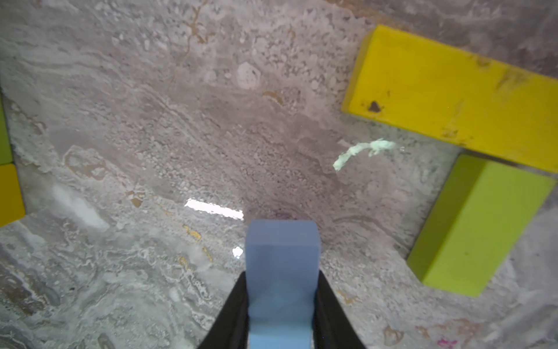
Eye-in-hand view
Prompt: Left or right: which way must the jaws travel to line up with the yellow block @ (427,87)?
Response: right

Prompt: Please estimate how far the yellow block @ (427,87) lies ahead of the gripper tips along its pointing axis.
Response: 1.4 centimeters

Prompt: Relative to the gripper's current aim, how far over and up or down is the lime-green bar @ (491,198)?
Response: right: 8.8 centimeters; up: 4.2 centimeters

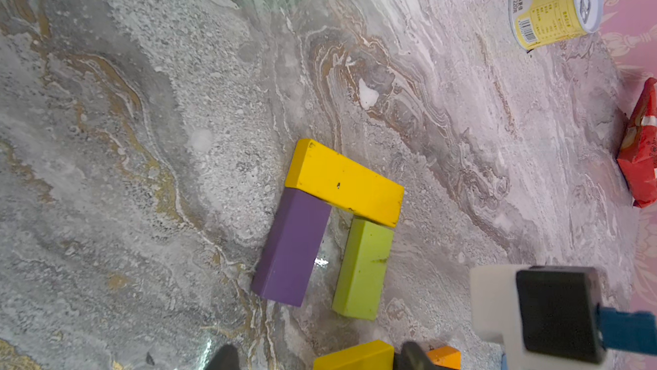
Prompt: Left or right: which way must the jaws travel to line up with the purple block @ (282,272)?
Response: left

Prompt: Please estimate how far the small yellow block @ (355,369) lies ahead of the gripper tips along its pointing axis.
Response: 6.8 centimeters

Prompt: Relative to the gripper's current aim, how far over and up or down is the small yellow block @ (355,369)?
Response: right: 2.2 centimeters; down: 10.6 centimeters

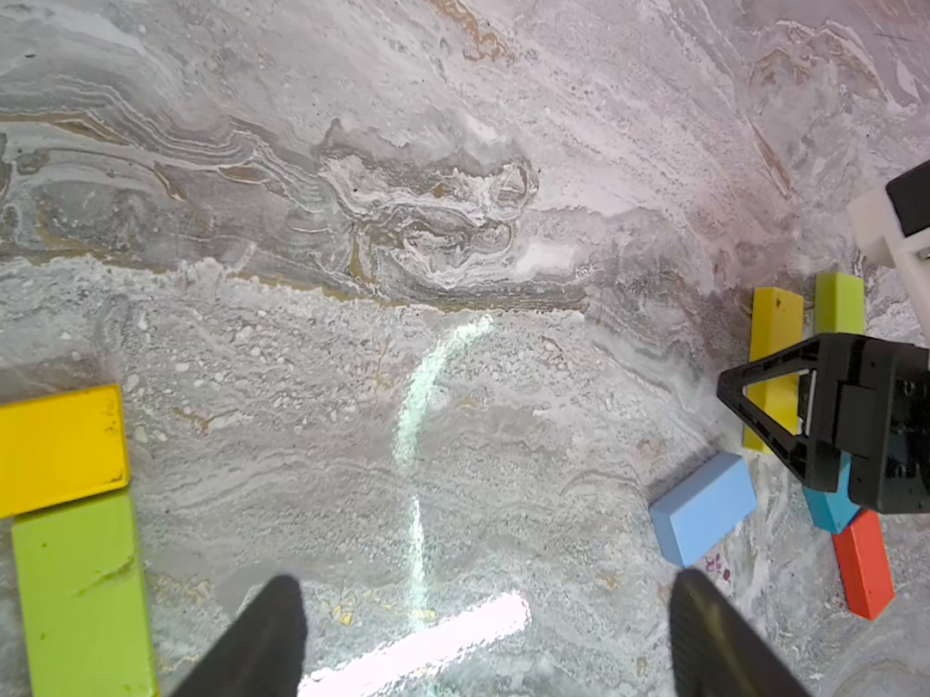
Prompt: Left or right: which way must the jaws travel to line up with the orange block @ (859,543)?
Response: right

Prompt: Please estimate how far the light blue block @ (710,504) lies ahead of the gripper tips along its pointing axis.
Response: 15.4 centimeters

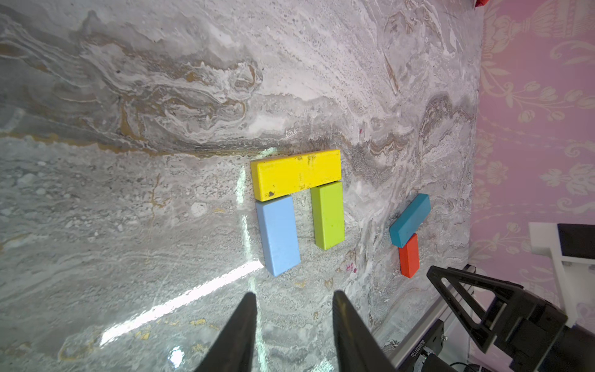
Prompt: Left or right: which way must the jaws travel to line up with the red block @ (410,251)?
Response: right

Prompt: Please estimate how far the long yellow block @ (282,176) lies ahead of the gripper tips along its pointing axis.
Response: 9.3 centimeters

